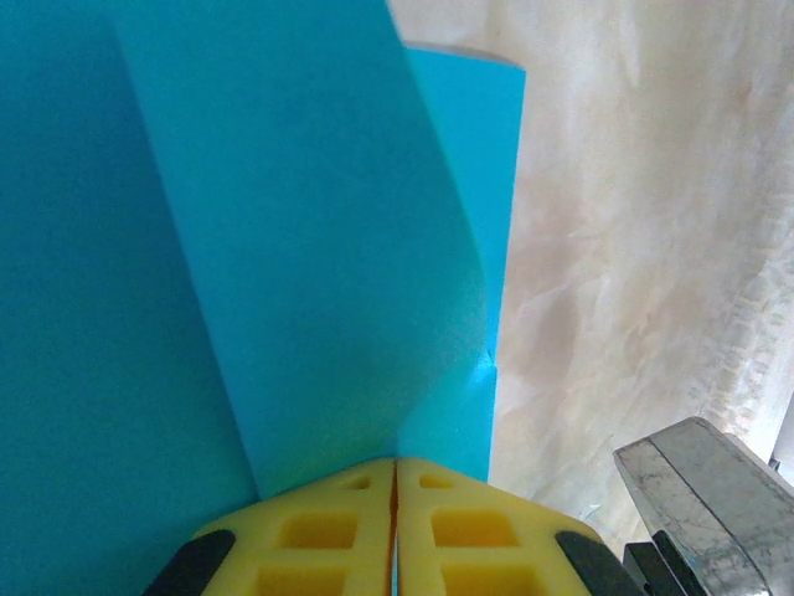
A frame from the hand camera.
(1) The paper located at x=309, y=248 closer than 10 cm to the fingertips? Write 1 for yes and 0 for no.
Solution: 1
